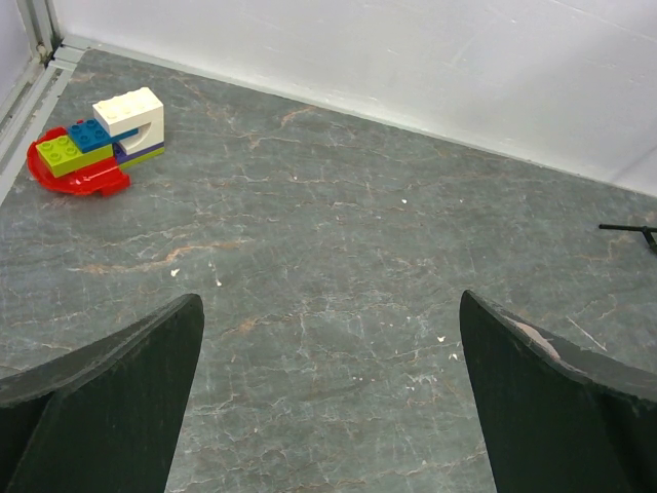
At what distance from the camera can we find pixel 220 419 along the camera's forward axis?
16.33 inches

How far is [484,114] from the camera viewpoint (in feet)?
2.338

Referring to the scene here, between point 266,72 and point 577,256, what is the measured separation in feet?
1.804

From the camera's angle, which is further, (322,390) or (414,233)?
(414,233)

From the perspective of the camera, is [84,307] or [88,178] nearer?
[84,307]

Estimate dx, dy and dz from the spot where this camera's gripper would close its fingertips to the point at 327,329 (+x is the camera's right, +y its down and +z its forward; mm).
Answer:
(-1, 73, 343)

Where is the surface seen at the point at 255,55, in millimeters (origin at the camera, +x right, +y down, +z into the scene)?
(-106, -276, 644)

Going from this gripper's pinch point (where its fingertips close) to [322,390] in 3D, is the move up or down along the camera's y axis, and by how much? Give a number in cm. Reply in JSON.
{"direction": "down", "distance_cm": 12.9}

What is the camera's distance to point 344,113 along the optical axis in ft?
2.257

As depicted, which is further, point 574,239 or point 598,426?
point 574,239

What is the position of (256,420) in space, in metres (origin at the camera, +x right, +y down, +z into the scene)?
(-0.069, 0.166, 0.423)

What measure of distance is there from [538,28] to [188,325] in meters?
0.648

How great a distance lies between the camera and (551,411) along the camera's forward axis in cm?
8.5

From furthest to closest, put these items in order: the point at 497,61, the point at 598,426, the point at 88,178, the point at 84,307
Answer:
the point at 497,61 → the point at 88,178 → the point at 84,307 → the point at 598,426

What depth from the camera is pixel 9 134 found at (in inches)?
20.57

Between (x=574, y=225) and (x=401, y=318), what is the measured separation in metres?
0.382

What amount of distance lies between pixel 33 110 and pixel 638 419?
2.180 ft

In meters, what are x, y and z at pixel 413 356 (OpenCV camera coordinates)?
(0.097, 0.126, 0.505)

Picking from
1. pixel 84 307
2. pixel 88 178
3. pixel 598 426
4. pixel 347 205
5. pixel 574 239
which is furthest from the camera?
pixel 574 239

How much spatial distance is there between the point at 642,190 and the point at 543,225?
0.984ft

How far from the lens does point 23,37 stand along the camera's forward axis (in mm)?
584

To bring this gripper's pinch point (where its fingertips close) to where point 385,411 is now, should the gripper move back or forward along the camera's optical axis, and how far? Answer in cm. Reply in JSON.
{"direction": "forward", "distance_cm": 31.4}

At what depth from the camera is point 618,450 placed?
6.5cm

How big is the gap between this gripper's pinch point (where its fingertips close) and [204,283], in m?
0.357

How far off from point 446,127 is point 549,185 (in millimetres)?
205

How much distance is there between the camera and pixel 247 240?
1.713ft

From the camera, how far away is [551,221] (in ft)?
2.294
